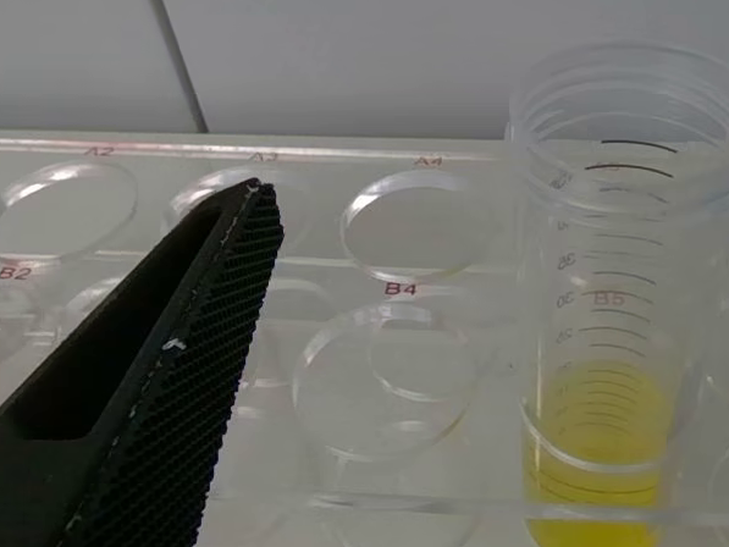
Q1. Does the spot at pixel x=232, y=16 fall at a range of less than 5 inches from the camera?
A: Yes B: No
A1. B

Q2. camera to the spot at pixel x=65, y=154 longer than camera to the spot at pixel x=515, y=536?
A: Yes B: No
A2. A

Q3. Quick one: depth of the spot at pixel x=244, y=87?
A: 11.9 inches B: 18.0 inches
A3. A

